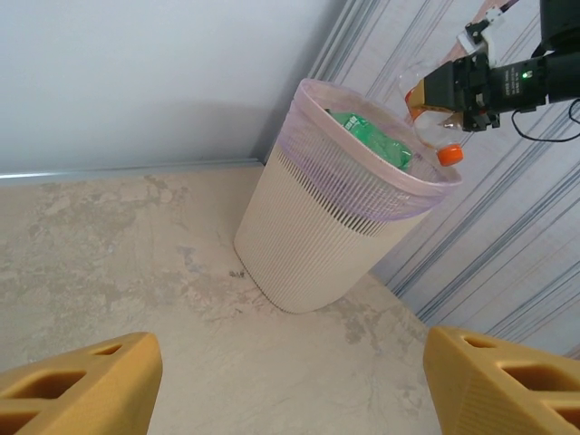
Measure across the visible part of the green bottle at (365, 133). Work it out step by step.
Real size ≈ 13.1 cm
Edge pixels: (333, 112), (410, 162)
Size in the image = √((410 - 333)² + (162 - 112)²) = 92 px
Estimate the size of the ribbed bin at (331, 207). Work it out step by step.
Real size ≈ 36.6 cm
Edge pixels: (243, 263), (395, 119)
Size in the image = √((395 - 243)² + (263 - 119)²) = 209 px
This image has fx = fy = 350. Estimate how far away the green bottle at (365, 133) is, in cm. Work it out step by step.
Depth = focal length · real size / size in the image = 350 · 13.1 / 92 = 49.8 cm
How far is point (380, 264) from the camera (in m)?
0.854
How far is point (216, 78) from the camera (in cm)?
75.3
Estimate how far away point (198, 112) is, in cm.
78.9
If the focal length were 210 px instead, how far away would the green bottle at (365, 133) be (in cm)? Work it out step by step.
Depth = focal length · real size / size in the image = 210 · 13.1 / 92 = 29.9 cm
